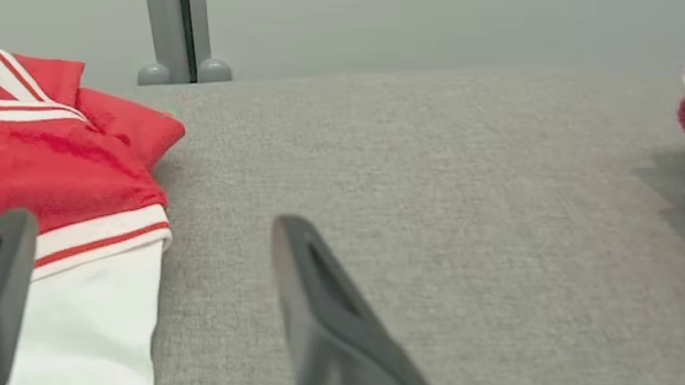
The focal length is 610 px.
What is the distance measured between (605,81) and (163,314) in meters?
0.300

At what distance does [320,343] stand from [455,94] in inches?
12.46

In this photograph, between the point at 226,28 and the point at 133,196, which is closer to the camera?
the point at 133,196

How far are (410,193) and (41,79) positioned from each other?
182 millimetres

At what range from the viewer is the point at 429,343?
22.4 centimetres

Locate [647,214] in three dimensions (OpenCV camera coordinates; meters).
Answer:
(0.121, 0.009, 0.291)

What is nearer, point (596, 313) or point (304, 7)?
point (596, 313)

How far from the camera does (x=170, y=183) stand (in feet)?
0.951

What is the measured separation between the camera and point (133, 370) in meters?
0.193

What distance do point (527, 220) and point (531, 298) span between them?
4.6cm

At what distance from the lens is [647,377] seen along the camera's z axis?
224mm

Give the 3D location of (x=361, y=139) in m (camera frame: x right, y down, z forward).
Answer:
(0.008, -0.028, 0.331)

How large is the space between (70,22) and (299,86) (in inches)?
14.47

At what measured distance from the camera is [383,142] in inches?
12.95

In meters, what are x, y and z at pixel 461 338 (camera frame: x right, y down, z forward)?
(0.039, 0.051, 0.227)

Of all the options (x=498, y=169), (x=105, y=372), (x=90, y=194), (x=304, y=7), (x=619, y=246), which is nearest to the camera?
(x=105, y=372)

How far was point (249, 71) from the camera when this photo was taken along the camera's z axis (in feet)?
2.240

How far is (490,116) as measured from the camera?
1.170 ft

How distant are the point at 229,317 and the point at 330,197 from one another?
8.5 cm

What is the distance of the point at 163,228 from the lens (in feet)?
0.707

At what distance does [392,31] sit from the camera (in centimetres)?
67.3

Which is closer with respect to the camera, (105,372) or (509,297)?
(105,372)

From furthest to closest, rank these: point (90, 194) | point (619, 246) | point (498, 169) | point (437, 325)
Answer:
point (498, 169) > point (619, 246) > point (437, 325) > point (90, 194)
